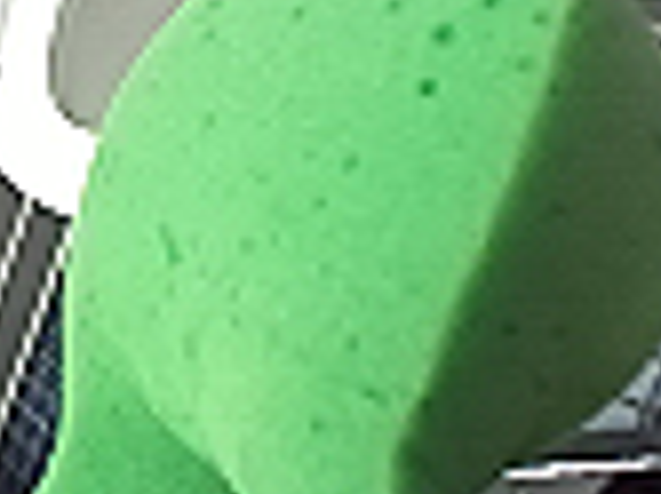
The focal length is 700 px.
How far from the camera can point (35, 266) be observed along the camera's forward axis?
4.012 feet

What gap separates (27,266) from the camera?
3.968 ft

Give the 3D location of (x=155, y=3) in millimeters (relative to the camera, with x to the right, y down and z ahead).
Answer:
(-163, -230, 629)

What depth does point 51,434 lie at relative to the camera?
1.195m

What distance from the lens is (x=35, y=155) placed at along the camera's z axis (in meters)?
0.594

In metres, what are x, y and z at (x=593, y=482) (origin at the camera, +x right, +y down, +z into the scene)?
(0.181, 0.166, 0.551)

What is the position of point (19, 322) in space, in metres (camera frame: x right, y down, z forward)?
(-0.583, 0.146, 1.236)

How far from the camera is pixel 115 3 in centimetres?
62.2

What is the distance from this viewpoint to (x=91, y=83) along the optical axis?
2.032 feet

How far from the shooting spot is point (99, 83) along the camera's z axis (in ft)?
2.042

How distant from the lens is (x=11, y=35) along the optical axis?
63.1 centimetres

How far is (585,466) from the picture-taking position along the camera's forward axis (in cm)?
55.9
